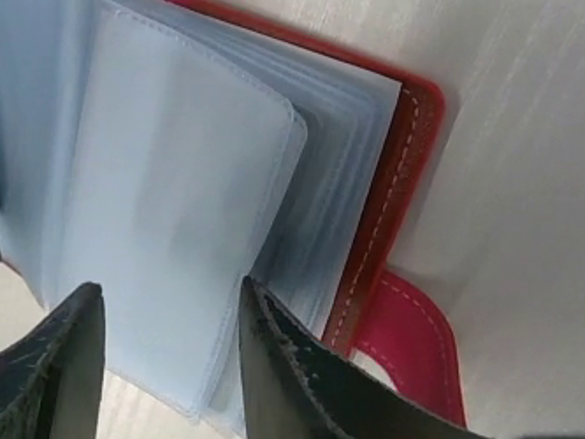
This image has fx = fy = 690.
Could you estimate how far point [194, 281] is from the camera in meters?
0.167m
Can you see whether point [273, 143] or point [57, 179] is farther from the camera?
point [57, 179]
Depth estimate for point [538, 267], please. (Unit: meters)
0.135m
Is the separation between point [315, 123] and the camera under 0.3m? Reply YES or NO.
YES
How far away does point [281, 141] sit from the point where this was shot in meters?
0.143m
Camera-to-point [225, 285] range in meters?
0.163m
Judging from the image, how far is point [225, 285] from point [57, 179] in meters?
0.057m
